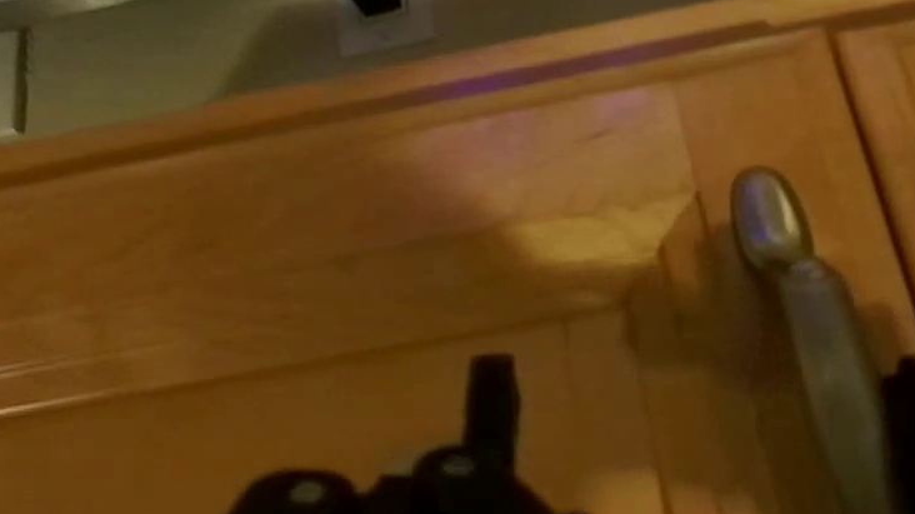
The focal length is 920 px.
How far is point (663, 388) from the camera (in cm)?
18.7
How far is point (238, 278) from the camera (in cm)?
20.8
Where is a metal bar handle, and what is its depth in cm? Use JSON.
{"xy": [769, 218], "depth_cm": 18.5}
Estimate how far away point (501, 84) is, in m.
0.215
